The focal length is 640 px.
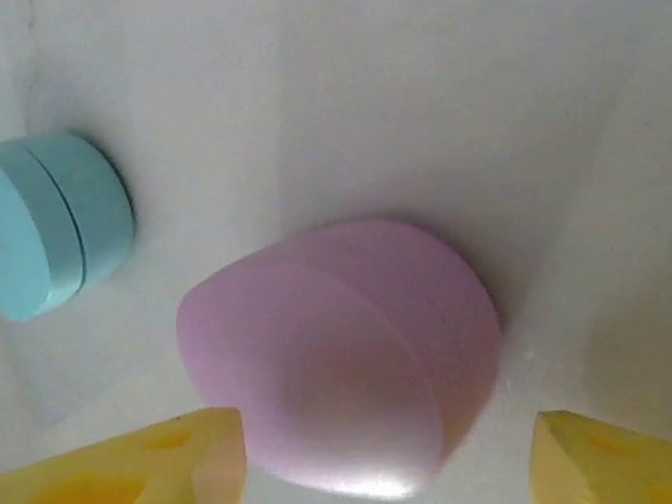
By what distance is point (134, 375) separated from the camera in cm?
20.3

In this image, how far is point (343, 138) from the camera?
0.10 meters

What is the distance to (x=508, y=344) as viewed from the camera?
10.1 cm

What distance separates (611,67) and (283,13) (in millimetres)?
53

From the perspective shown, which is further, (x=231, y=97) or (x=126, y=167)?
(x=126, y=167)

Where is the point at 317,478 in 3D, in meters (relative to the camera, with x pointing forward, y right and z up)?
(0.100, -0.003, -0.035)

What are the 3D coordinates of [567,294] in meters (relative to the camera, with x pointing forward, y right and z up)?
(0.089, 0.033, -0.006)

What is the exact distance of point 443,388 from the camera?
0.277ft

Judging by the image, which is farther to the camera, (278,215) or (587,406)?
(278,215)

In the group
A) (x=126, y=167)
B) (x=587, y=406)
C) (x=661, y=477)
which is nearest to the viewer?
(x=661, y=477)

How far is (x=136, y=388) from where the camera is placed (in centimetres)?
20.7

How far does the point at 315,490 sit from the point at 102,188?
0.09 metres

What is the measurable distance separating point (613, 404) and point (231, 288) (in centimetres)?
6.0

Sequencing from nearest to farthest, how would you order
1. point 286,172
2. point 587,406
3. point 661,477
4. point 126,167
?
point 661,477
point 587,406
point 286,172
point 126,167

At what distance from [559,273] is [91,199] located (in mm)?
107

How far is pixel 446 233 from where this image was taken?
9.9cm

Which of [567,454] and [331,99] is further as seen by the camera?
[331,99]

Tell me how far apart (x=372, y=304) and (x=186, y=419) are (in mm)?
30

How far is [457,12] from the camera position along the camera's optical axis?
82mm

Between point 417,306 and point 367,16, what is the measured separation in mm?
43

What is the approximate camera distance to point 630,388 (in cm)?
8.9

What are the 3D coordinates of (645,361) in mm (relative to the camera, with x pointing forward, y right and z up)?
(86, 43, -15)

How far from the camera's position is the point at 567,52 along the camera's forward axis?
0.07m
